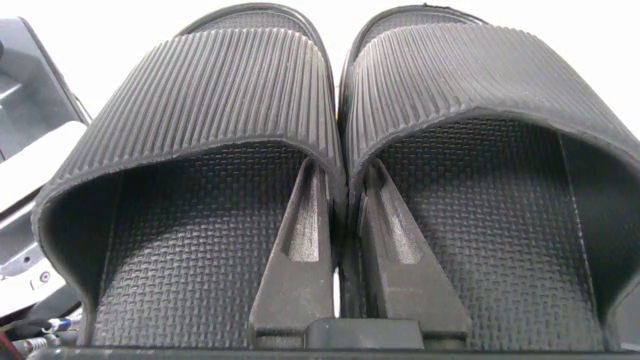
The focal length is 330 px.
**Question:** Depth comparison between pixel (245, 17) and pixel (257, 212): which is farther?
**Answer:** pixel (245, 17)

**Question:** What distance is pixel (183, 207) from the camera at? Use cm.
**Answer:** around 11.2 cm

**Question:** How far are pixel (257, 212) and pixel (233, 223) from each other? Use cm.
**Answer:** around 0.9 cm

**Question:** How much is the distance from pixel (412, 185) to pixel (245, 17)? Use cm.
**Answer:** around 11.1 cm

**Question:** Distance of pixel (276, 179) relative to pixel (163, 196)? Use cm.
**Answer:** around 4.0 cm

